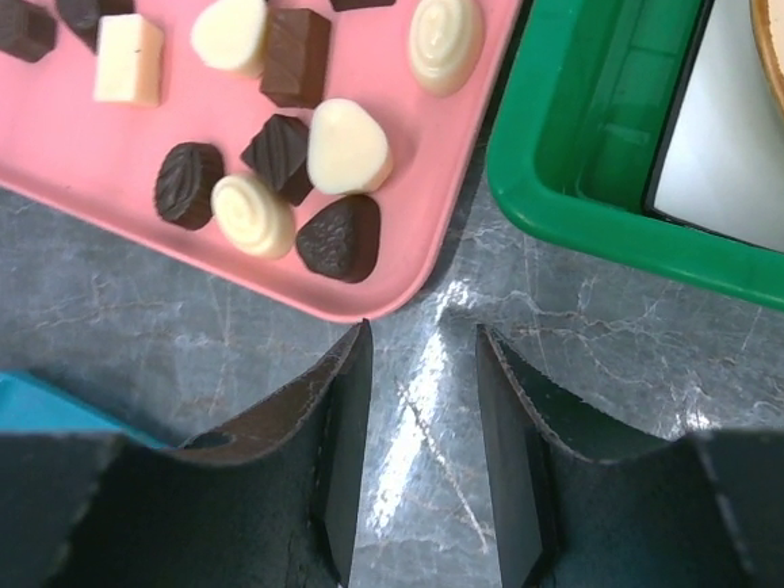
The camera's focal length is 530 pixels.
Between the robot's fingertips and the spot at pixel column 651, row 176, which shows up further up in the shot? The spot at pixel column 651, row 176.
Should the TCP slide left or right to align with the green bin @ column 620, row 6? Right.
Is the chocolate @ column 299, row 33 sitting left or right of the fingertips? Left.
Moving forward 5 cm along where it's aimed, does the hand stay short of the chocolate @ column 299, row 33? Yep.
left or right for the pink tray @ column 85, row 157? Left.
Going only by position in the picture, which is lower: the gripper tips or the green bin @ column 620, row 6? The gripper tips.
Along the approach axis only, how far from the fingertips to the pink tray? 11.4 cm.
